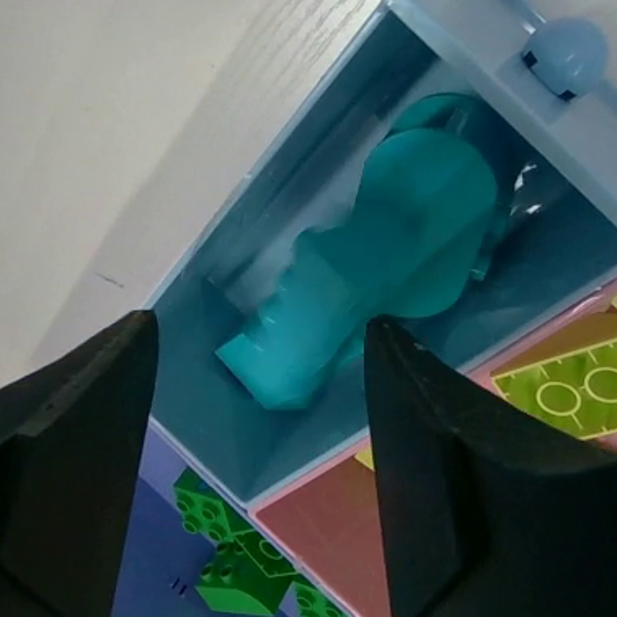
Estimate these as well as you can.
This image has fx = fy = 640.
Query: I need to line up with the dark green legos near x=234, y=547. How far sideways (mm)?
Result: left: 19 mm
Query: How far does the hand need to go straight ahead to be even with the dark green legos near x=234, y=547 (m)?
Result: 0.014 m
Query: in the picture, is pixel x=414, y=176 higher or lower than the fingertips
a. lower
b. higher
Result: b.
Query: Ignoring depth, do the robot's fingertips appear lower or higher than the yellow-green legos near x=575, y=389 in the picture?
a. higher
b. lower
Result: a.
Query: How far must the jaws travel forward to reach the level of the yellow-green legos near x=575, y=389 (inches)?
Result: 0.5 in
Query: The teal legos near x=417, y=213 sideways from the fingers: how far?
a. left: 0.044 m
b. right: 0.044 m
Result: b.
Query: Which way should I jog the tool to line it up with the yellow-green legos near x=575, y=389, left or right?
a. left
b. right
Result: b.
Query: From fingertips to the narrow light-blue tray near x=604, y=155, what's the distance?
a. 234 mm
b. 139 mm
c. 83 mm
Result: c.
